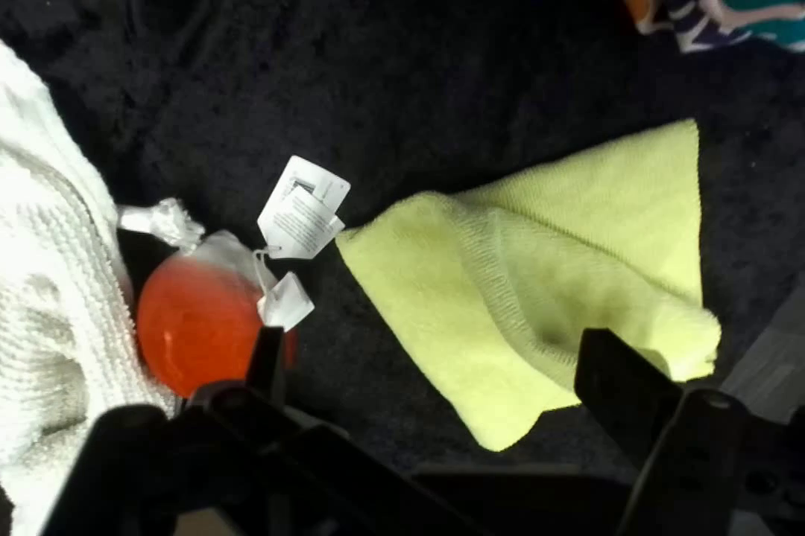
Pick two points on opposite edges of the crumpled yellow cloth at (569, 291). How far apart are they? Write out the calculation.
True span: about 15.3 cm
Edge pixels: (398, 339), (699, 256)
Span in the image = sqrt((699 - 398)^2 + (339 - 256)^2) = 312 px
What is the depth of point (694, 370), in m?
0.305
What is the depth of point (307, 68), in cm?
23.7
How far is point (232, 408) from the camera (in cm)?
11.2
